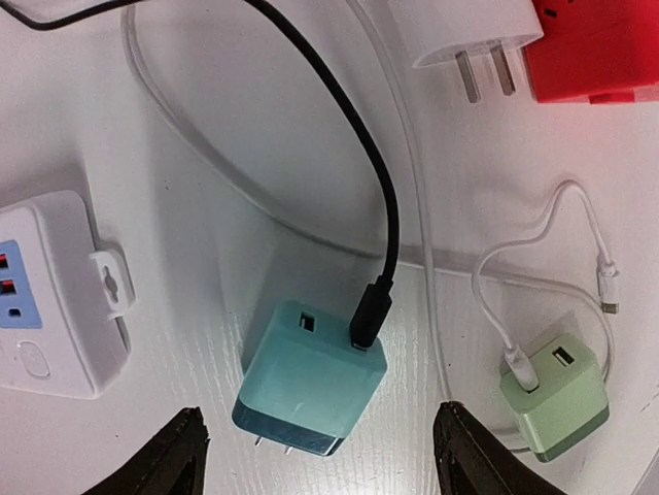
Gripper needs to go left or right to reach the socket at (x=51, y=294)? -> left
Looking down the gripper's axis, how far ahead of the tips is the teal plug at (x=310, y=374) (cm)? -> 1.7 cm
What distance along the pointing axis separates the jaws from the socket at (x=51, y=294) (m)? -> 0.022 m
